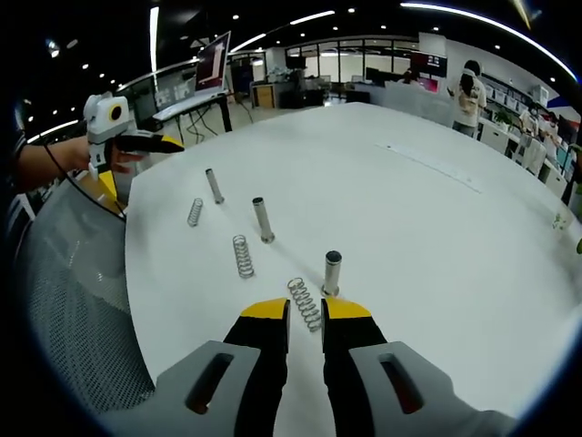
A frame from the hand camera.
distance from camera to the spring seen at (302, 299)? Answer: 16.6 centimetres
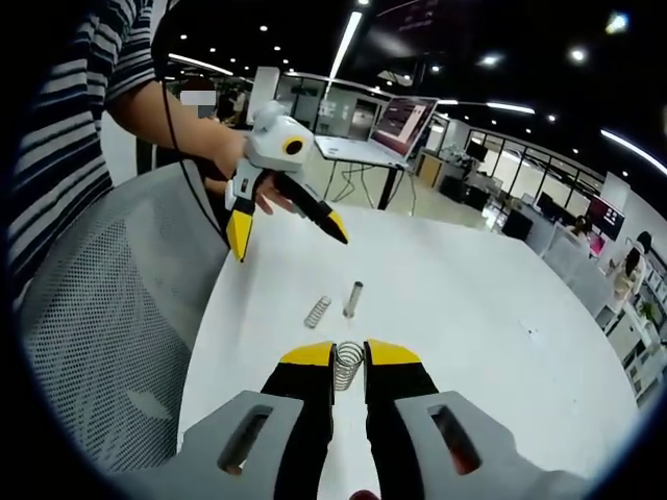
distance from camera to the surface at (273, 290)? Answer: 30.6 centimetres
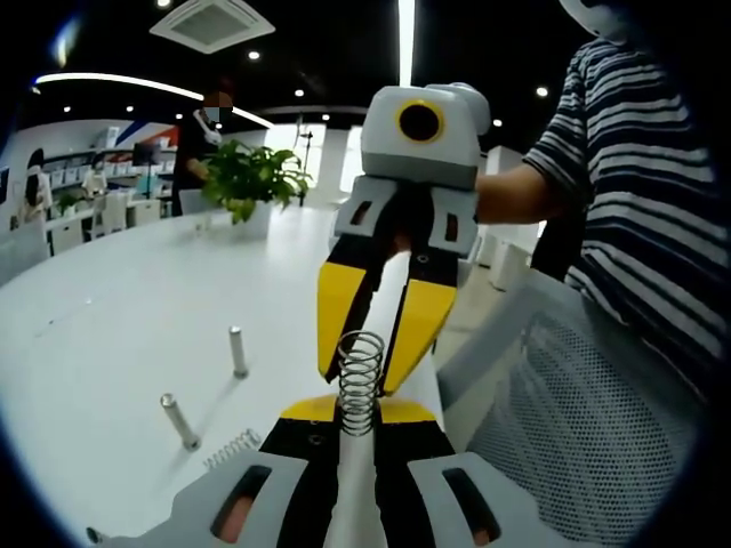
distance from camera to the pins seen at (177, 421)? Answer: 11.0 centimetres
